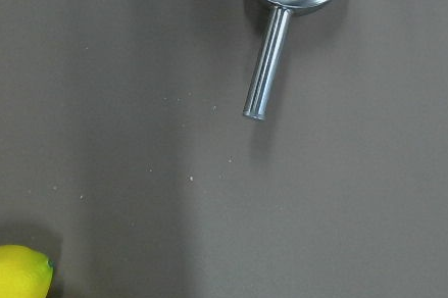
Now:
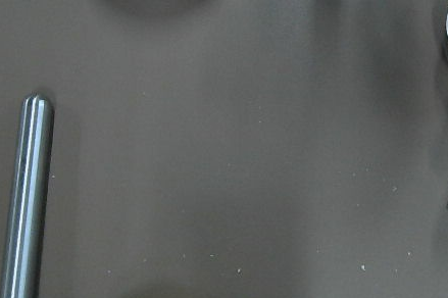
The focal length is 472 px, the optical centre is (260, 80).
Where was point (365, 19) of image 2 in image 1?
out of view
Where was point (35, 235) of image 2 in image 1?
out of view
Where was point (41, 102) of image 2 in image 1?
out of view
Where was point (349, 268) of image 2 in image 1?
[180, 181]
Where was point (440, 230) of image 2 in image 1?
[255, 137]
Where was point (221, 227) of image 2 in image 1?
[62, 161]
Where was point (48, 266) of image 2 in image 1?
out of view
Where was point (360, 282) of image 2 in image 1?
[190, 190]
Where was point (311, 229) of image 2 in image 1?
[144, 151]
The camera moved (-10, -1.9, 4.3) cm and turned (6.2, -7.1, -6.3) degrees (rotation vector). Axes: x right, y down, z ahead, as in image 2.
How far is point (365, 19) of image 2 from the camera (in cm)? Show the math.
Match in image 1: out of view, so can't triangulate
Depth by eye ≈ 40.6 cm
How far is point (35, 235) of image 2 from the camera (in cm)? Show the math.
Match in image 1: out of view, so can't triangulate
Depth by eye ≈ 38.3 cm
